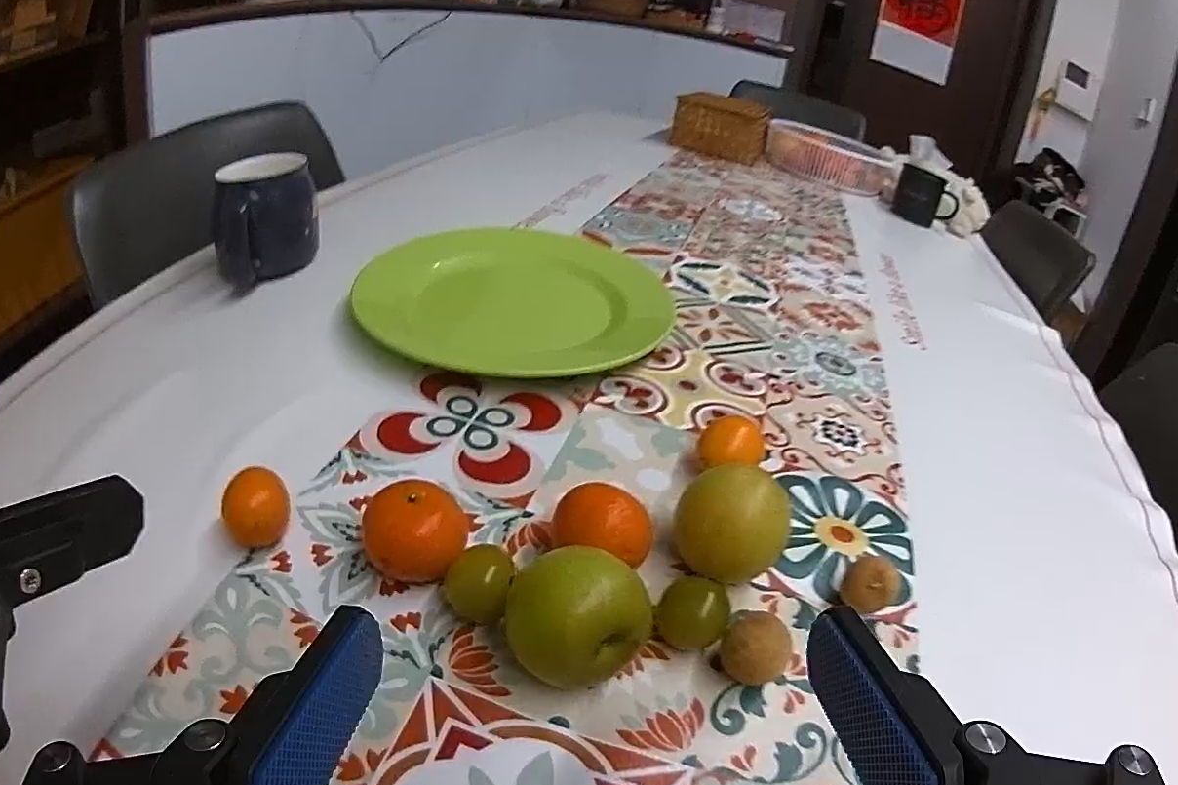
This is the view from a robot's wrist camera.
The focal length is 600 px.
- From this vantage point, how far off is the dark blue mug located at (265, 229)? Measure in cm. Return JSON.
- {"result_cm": 37.9}
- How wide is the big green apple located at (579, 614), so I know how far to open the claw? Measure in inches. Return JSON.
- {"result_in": 1.9}
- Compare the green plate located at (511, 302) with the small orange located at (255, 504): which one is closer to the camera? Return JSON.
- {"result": "small orange"}
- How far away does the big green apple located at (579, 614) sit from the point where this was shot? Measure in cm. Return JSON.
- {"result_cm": 18.1}
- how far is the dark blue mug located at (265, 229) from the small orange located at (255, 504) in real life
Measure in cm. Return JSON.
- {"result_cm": 26.8}
